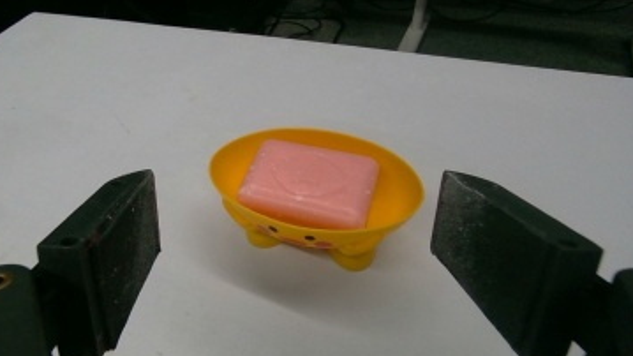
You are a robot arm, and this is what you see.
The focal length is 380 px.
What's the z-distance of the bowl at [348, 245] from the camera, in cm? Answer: 21.0 centimetres
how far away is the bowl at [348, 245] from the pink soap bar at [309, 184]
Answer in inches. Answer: 1.6 inches
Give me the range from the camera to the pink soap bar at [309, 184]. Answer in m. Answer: 0.223 metres
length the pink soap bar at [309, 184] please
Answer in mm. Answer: 73 millimetres
